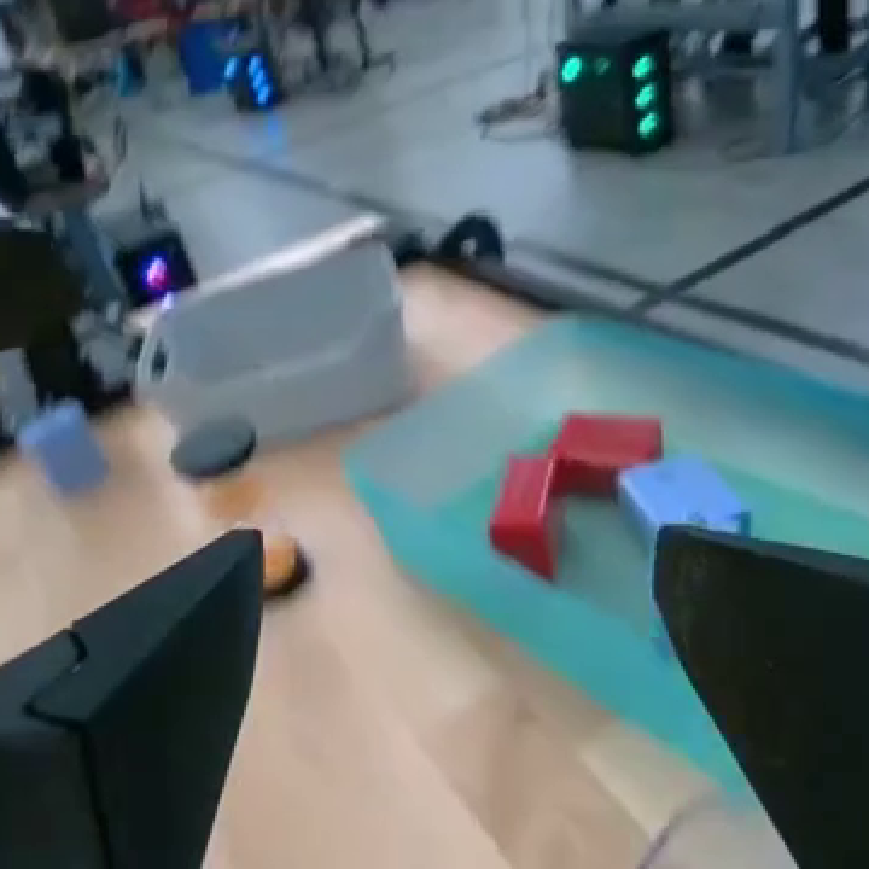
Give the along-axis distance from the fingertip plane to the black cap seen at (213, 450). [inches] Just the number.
14.1

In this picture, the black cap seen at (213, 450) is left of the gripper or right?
left

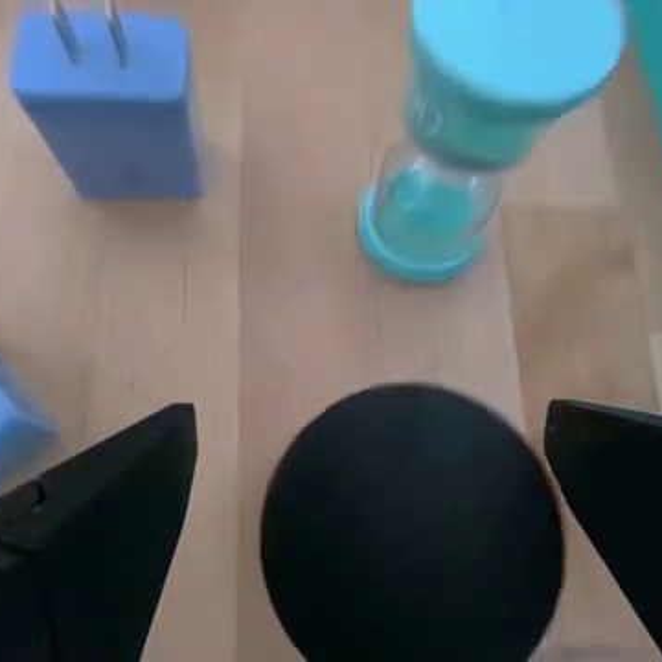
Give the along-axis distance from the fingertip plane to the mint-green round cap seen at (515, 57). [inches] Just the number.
1.2

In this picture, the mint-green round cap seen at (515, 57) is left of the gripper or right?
right

